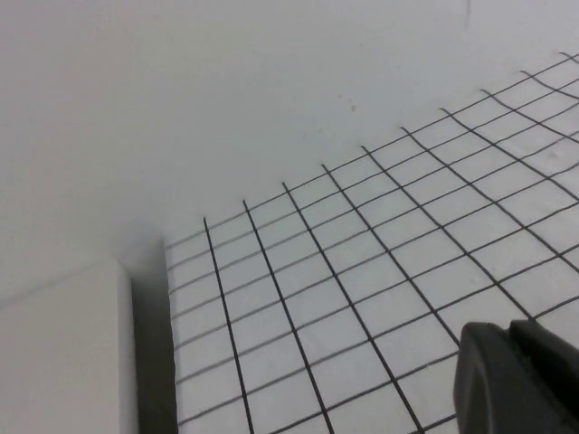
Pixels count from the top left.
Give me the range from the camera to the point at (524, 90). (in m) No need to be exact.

About 0.59 metres

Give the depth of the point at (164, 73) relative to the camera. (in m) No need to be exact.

About 0.52 metres

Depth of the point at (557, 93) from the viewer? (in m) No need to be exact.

About 0.57 metres

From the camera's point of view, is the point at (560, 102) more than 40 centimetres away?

Yes

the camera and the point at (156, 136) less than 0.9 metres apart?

Yes

